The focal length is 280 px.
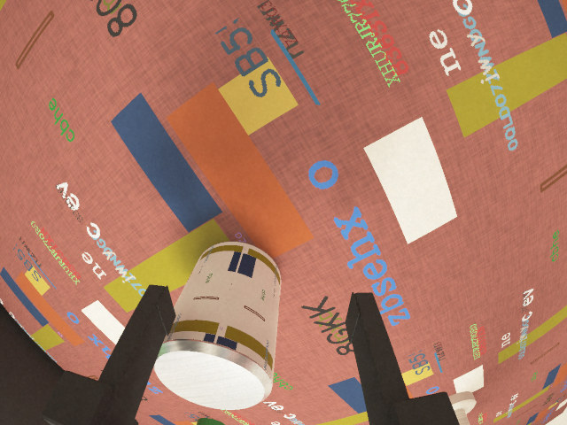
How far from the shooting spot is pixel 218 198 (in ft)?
0.688

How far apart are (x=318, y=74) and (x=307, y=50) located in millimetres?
18

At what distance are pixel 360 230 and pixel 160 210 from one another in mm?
161

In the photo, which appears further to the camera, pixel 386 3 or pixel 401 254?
pixel 401 254

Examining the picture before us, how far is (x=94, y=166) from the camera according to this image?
7.97 inches

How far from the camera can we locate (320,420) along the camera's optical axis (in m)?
0.354

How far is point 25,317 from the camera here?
31.4cm

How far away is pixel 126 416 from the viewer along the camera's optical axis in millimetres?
75

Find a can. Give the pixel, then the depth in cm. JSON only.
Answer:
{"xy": [224, 329], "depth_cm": 13.8}

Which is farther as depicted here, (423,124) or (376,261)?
(376,261)

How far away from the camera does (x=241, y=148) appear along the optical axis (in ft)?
0.634

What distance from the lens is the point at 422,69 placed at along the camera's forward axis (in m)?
0.163

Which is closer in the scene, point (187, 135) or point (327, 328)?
point (187, 135)

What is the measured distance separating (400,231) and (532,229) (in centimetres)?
15.8

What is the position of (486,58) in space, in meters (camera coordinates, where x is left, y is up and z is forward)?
(-0.154, 0.116, 0.152)

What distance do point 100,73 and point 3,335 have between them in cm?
52.6

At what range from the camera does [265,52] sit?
16.5cm

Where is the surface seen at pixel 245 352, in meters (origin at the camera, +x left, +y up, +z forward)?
(0.019, -0.072, 0.132)
